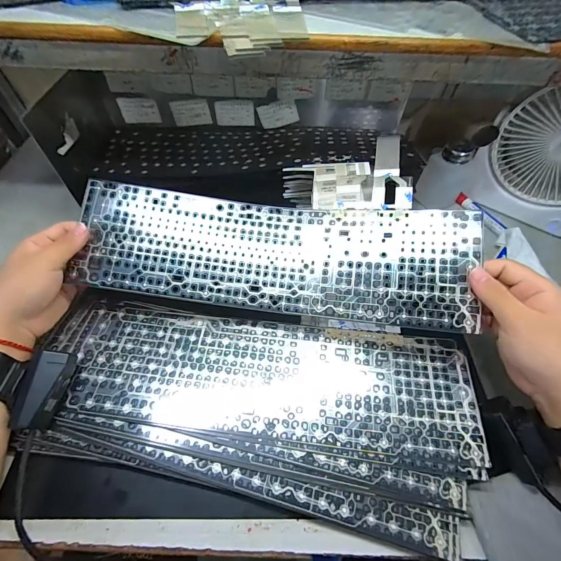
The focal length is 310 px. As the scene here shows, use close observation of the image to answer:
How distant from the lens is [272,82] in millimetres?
459

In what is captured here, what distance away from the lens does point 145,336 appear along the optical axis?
354 mm

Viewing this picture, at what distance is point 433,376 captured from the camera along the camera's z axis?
1.061ft

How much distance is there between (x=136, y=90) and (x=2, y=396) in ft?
1.457

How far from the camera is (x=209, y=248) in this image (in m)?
0.350

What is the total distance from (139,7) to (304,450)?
446 millimetres

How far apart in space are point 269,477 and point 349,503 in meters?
0.073

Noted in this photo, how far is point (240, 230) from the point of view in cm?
35.6

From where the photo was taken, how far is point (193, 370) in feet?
1.088

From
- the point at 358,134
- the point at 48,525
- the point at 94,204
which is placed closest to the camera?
the point at 48,525

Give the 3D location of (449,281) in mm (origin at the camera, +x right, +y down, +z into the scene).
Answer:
(164, 1, 301)

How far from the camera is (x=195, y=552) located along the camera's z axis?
0.264 meters

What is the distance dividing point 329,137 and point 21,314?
44.0 centimetres

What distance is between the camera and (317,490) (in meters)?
0.277

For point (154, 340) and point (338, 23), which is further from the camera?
point (154, 340)

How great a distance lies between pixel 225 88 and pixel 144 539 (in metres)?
0.554

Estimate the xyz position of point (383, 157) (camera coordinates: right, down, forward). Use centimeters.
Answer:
(12.0, -14.3, 36.0)

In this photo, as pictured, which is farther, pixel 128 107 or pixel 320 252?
pixel 128 107

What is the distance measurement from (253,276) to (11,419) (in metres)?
0.255

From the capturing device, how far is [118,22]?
10.96 inches

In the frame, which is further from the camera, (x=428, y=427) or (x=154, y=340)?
(x=154, y=340)

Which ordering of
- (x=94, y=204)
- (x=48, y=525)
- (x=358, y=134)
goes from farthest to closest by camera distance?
(x=358, y=134), (x=94, y=204), (x=48, y=525)

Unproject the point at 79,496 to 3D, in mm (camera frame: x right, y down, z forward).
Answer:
(-191, 206, 296)
